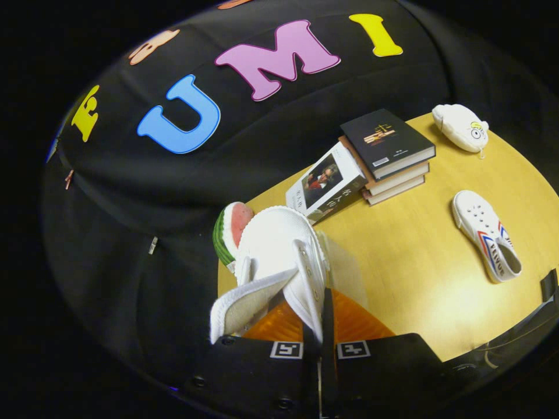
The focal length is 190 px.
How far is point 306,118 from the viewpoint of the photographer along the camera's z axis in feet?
2.074

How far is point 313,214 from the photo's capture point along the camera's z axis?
48.0cm

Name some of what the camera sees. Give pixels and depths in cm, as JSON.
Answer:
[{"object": "wooden table", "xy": [420, 279], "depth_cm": 28.1}]

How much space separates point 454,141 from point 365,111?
38.7 centimetres

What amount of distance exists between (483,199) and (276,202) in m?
0.640

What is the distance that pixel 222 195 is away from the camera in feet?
2.791

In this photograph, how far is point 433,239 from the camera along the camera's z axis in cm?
30.3

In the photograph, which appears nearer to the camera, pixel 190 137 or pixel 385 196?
pixel 385 196

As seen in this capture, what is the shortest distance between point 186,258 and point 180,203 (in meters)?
0.364

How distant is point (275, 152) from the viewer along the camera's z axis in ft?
2.412

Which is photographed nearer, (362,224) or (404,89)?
(362,224)

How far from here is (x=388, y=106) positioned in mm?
572

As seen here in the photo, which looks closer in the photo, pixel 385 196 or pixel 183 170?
pixel 385 196

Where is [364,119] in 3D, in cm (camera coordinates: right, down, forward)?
(24.8, -32.9, 49.2)

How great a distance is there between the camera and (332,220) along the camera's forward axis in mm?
503

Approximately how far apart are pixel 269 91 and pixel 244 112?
12.0 cm

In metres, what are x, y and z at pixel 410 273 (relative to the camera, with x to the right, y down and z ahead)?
(0.263, 0.152, 0.303)

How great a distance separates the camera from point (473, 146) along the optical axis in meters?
0.269
